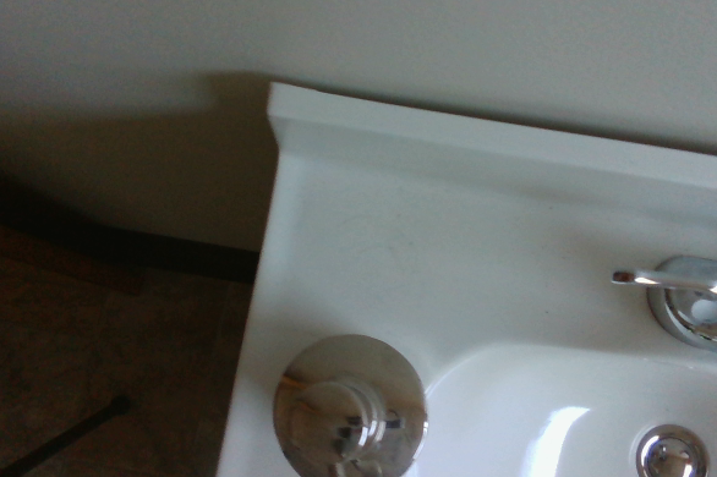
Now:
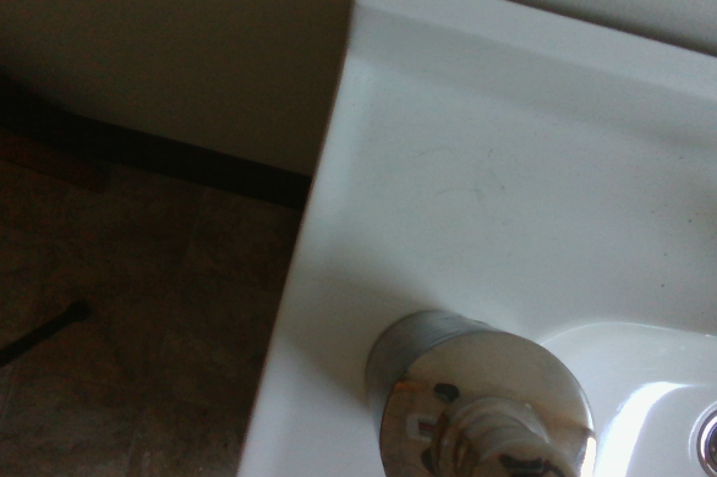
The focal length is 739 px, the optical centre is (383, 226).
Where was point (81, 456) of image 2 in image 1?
out of view
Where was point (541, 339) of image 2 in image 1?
[450, 365]
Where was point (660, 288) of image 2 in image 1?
[545, 313]
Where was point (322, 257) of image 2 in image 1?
[271, 310]
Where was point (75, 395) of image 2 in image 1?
out of view
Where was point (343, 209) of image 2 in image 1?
[285, 271]
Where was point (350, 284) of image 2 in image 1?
[294, 329]
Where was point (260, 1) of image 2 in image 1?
[218, 119]
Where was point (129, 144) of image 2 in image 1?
[158, 249]
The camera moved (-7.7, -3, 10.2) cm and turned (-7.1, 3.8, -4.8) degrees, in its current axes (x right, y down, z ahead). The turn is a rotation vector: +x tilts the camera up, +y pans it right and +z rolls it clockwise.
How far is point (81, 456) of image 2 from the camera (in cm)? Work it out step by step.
Same point in image 1: out of view, so can't triangulate
Estimated depth ≈ 124.7 cm
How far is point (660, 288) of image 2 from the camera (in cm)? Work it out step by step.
Same point in image 1: (545, 313)
Lens distortion: small
Corrected for the turn = (545, 313) rotated by (7.1, -3.8, 4.8) degrees = (489, 232)
Shift in x = 489 − 660 = -171 px
Pixels from centre = 489 − 383 = 106 px
Depth = (focal length × move right − pixels from centre × move ahead) ÷ shift = (739 × (-7.7) − 106 × 10.2) ÷ (-171) = (-5690.3 − 1081.2) ÷ (-171) = -6771.5 ÷ (-171) = 39.6 cm
